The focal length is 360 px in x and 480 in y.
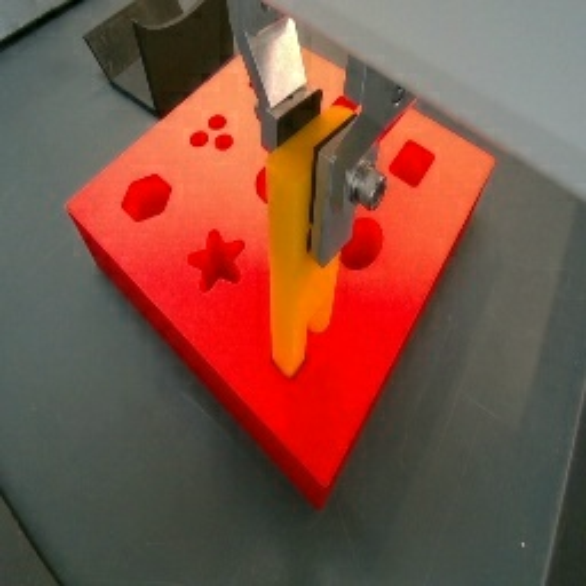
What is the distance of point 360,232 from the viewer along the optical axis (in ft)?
0.84

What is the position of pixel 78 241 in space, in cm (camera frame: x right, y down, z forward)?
(-17.6, -3.5, 30.2)

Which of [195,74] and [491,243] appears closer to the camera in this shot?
[491,243]

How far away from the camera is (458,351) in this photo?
0.848 ft

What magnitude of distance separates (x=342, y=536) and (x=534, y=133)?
19.6cm

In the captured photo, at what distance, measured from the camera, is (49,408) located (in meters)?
0.24

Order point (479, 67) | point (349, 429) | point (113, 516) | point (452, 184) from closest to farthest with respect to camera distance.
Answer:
point (479, 67), point (349, 429), point (113, 516), point (452, 184)

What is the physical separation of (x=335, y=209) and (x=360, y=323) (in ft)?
0.33

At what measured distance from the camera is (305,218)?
0.429ft

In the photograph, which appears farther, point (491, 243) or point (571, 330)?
point (491, 243)

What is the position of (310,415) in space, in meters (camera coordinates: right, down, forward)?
(0.013, 0.048, 0.190)

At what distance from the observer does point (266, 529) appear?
0.691 ft

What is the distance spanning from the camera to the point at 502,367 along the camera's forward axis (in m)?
0.25

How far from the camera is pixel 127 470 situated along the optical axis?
0.23 meters

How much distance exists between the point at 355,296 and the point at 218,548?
5.42 inches

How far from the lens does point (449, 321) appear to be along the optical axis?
269 millimetres

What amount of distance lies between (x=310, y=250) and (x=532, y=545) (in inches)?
7.55

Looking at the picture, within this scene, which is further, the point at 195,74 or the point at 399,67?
the point at 195,74

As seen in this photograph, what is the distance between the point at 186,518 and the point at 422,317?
0.19 metres

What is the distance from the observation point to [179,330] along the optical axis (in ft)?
0.69

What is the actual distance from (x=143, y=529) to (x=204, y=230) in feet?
0.47

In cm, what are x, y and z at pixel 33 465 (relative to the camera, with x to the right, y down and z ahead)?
(-16.1, 8.2, 22.6)

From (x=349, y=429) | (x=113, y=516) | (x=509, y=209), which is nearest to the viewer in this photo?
(x=349, y=429)
